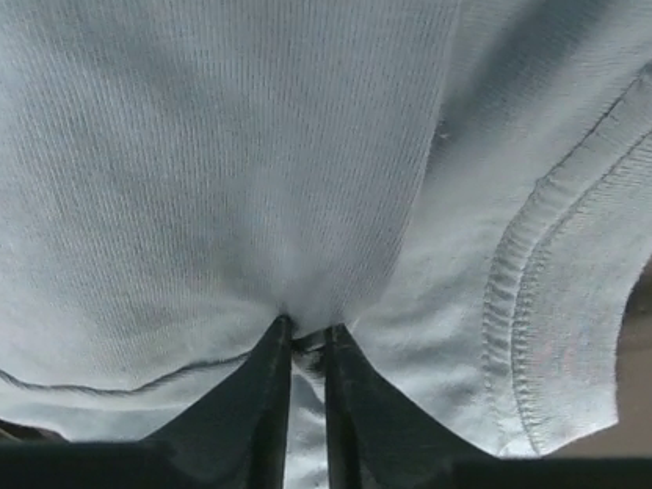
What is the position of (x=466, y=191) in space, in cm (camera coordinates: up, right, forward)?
(0.9, 2.4, 10.7)

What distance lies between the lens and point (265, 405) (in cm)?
9.4

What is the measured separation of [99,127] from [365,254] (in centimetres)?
5.1

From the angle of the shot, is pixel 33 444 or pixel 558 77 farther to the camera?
pixel 558 77

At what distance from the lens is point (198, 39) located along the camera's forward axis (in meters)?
0.081

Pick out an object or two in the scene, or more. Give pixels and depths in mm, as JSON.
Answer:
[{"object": "ribbed collar", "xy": [585, 267], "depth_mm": 119}]

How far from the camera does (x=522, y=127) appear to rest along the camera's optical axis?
3.84 inches

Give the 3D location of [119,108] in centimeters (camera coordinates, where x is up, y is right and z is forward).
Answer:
(1.9, -2.9, 8.7)

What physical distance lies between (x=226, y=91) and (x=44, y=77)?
25 mm

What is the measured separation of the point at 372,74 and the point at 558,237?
0.164 ft

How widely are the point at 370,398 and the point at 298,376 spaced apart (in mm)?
41

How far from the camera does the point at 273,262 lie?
0.115 m

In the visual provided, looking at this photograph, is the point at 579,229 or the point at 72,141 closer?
the point at 72,141

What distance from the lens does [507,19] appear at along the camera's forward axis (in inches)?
3.37

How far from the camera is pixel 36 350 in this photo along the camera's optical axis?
5.11 inches

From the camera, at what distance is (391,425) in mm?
86

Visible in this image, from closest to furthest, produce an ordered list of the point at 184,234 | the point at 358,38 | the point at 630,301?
the point at 358,38, the point at 184,234, the point at 630,301

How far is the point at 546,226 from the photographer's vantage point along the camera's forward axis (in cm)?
11.3
